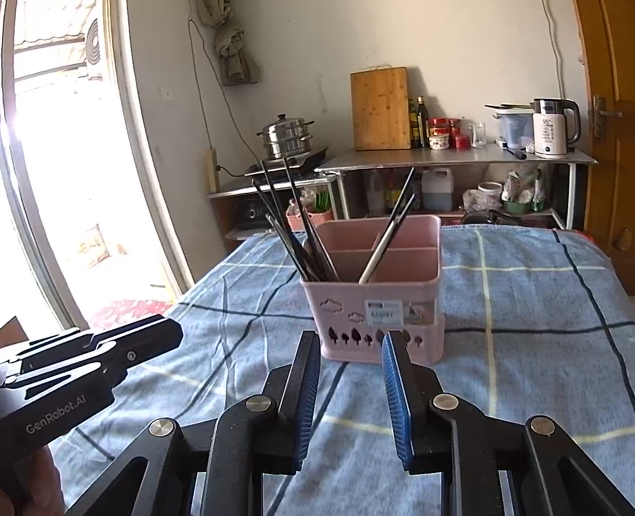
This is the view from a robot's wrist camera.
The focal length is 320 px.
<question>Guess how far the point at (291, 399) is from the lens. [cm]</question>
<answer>Looks like 8.3 centimetres.</answer>
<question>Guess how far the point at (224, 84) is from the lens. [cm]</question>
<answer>Looks like 166.6 centimetres.</answer>
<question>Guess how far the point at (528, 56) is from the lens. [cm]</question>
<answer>Looks like 110.9 centimetres.</answer>
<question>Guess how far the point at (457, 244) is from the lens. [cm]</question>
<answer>Looks like 55.5 centimetres.</answer>
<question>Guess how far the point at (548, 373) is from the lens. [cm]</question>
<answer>Looks like 25.9 centimetres.</answer>
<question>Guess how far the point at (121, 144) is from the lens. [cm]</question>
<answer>Looks like 132.9 centimetres.</answer>
